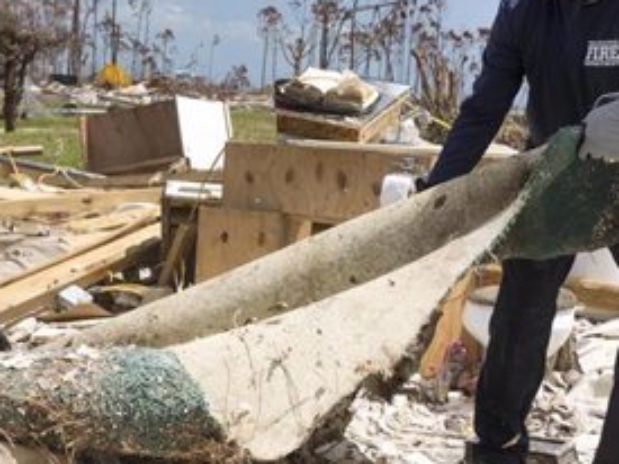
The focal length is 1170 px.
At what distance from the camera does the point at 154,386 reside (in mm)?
2485

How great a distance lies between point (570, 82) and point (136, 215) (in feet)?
15.2

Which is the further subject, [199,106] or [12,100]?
[12,100]

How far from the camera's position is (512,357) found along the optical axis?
3.90 meters

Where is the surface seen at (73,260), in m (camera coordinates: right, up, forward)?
(-1.36, -0.16, 6.85)

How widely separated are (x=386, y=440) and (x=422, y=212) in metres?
1.68

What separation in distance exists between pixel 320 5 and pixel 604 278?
20.4 m

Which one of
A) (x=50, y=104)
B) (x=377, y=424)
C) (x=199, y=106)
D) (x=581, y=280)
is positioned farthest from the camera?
(x=50, y=104)

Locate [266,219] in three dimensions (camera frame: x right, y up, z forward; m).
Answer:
(-0.23, 0.07, 6.32)

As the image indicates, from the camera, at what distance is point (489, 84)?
13.1ft

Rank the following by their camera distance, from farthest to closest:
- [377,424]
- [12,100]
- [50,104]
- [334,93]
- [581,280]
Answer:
[50,104]
[12,100]
[334,93]
[581,280]
[377,424]

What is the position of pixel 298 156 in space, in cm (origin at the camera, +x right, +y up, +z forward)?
(-6, 40, 618)

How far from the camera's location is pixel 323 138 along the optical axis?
7015 mm

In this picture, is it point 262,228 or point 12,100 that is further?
point 12,100

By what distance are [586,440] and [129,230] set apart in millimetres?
3777

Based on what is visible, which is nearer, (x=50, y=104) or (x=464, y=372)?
(x=464, y=372)

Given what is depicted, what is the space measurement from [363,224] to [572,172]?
0.55 metres

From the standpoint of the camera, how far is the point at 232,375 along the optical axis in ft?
8.30

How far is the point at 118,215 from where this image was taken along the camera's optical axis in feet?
26.4

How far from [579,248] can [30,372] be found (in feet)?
4.76

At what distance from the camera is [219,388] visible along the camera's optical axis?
2.50 metres

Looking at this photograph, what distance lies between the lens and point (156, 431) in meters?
2.48

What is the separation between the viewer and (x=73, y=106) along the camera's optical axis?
24.6 meters
